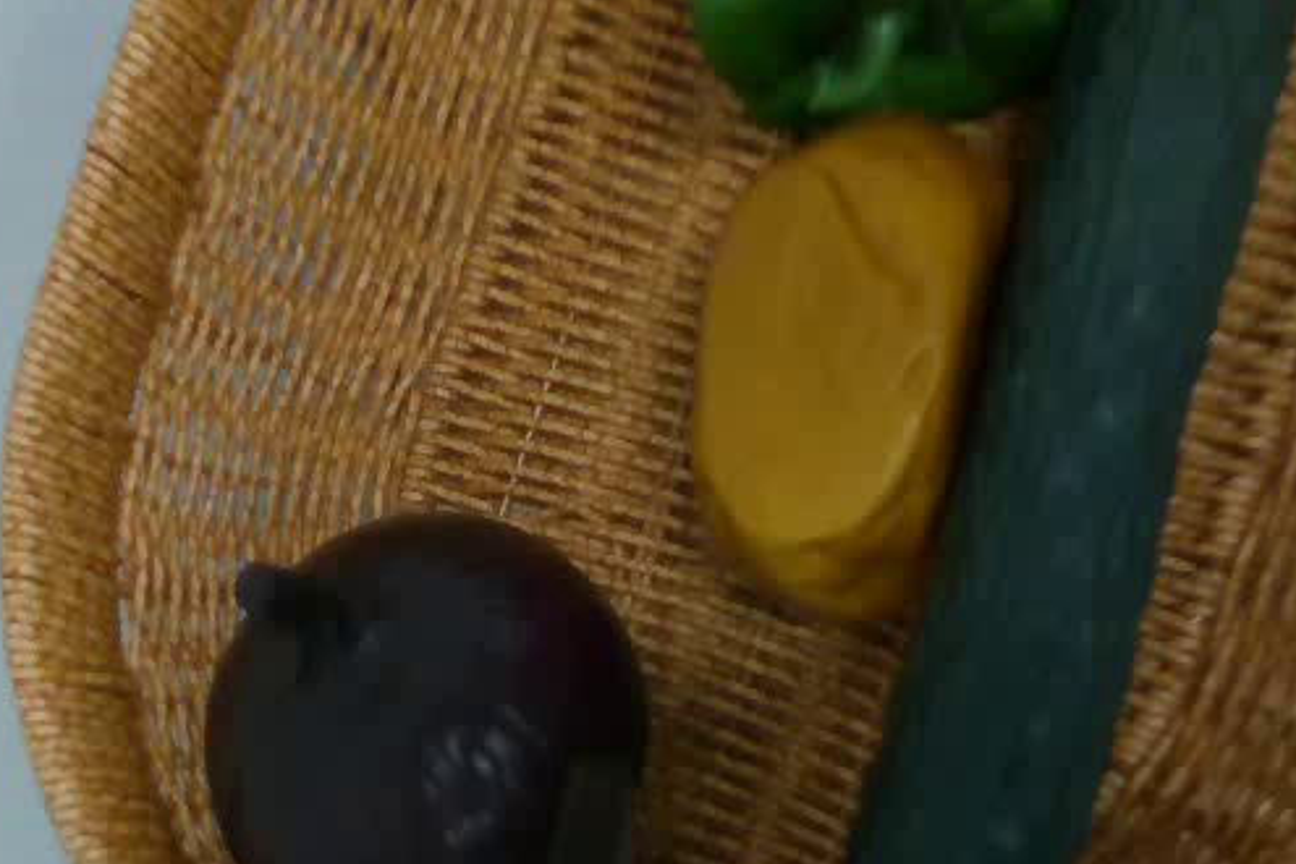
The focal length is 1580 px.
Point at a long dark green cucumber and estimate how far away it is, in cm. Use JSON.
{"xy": [1072, 517], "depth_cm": 24.1}
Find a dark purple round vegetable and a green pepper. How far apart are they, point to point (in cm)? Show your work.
Dark purple round vegetable: pixel (417, 723), depth ~ 26.6 cm
Green pepper: pixel (873, 45), depth ~ 27.2 cm
Gap in the image plane ~ 13.9 cm
Depth gap = 27.2 - 26.6 = 0.6 cm
Straight-line distance = sqrt(gap in the image plane**2 + depth gap**2) = sqrt(13.9**2 + 0.6**2) = 13.9 cm
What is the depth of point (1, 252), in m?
0.393
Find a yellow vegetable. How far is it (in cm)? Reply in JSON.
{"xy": [841, 357], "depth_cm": 26.4}
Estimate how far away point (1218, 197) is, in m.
0.243
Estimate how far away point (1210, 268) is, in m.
0.245
